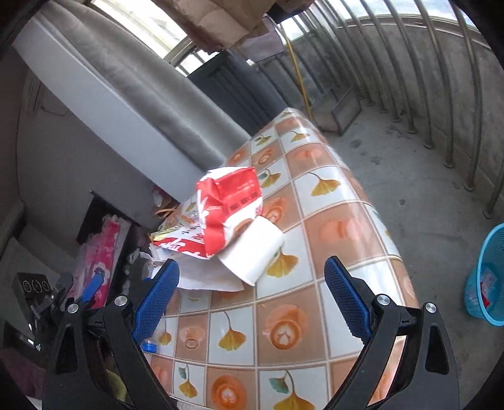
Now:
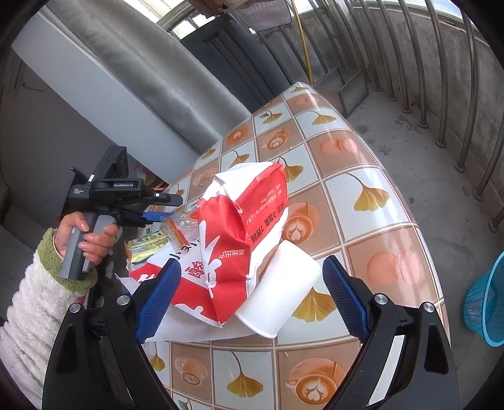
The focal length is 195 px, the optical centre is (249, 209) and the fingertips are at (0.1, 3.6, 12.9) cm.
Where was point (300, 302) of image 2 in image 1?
[272, 263]
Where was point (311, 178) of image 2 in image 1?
[285, 180]
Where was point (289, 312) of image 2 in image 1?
[262, 269]
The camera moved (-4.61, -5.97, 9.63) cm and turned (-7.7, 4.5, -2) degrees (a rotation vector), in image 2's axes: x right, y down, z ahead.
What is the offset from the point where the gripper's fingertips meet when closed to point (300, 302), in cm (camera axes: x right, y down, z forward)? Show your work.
In image 1: (272, 263)
Lens distortion: too large to triangulate
Depth by eye ≈ 17.4 cm
Right of the camera ≈ 5.1 cm
Down from the camera ≈ 9.2 cm
From the fingertips = (right, down, depth) − fingertips = (5.1, 9.2, 17.4) − (0.1, 3.6, 12.9) = (5.0, 5.6, 4.5) cm
Between the fingers? no
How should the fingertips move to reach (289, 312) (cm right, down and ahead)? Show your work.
In image 1: (262, 269)
Lens distortion: too large to triangulate
Depth by eye ≈ 16.4 cm
Right of the camera ≈ 3.8 cm
Down from the camera ≈ 9.8 cm
From the fingertips = (right, down, depth) − fingertips = (3.8, 9.8, 16.4) − (0.1, 3.6, 12.9) = (3.7, 6.2, 3.5) cm
Between the fingers? no
